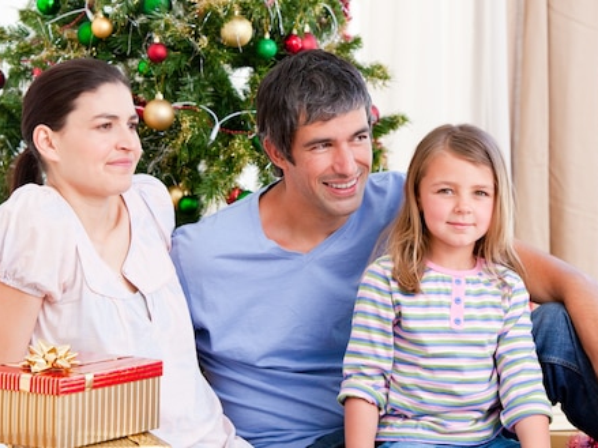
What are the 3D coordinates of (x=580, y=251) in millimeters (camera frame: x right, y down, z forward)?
(1010, 98, 3693)

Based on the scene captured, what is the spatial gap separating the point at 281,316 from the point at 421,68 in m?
2.00

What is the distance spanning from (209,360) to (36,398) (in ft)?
2.68

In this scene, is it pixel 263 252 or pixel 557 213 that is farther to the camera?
pixel 557 213

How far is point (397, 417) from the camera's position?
1.93m

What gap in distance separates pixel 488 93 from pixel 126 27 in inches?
64.9

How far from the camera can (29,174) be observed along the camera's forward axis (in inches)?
78.3

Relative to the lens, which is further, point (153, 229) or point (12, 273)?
point (153, 229)

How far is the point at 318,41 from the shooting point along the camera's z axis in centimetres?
286

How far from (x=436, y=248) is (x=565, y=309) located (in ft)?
0.99

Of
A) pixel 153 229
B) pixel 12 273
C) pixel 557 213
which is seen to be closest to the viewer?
pixel 12 273

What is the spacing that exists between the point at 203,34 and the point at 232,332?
33.2 inches

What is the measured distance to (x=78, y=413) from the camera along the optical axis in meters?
1.44

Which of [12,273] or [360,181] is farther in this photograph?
[360,181]

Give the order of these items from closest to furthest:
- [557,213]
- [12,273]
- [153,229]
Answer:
[12,273], [153,229], [557,213]

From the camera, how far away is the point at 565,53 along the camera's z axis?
366 centimetres

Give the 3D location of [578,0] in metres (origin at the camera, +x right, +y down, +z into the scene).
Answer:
(0.98, -0.79, 3.63)

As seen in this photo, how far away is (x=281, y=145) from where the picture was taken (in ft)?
6.94

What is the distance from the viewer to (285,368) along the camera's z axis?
2.18 m

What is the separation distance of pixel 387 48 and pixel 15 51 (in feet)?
5.19

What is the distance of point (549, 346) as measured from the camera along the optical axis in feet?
6.63

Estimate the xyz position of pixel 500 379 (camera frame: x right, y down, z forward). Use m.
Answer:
(0.37, 0.29, 1.90)

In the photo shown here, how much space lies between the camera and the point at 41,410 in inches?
56.2
